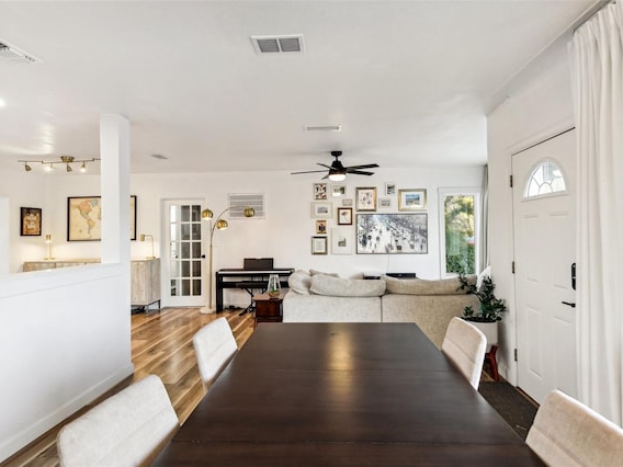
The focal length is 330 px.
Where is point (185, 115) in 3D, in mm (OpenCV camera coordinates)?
(-1222, -1150, 3243)

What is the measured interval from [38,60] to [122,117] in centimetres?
100

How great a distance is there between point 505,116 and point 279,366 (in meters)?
2.95

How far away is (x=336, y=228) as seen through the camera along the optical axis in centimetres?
616

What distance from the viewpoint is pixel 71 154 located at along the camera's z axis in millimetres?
4628

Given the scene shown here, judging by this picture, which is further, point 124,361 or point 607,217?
point 124,361

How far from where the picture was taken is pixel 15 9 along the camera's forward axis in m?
1.71

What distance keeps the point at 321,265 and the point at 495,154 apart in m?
3.66

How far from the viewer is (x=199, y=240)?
6268 mm

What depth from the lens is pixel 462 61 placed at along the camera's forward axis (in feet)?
7.38

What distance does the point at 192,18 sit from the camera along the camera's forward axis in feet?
5.81

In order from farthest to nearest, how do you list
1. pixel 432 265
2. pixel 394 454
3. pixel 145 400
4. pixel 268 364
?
1. pixel 432 265
2. pixel 268 364
3. pixel 145 400
4. pixel 394 454

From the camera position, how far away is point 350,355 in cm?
151

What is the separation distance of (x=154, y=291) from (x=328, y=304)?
3.88 meters

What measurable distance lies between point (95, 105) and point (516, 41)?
331 cm

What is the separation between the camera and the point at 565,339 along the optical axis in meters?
2.23

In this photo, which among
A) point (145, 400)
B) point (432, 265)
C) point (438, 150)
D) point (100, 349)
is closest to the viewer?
point (145, 400)

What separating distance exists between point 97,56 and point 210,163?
10.9 feet

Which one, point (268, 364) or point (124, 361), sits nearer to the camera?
point (268, 364)

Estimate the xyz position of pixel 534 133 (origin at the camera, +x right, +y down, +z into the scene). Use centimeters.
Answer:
(171, -77, 248)

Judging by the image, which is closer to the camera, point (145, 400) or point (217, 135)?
point (145, 400)

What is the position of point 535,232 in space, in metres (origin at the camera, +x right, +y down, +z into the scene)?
(1.76, 0.00, 2.54)

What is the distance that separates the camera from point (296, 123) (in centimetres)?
350
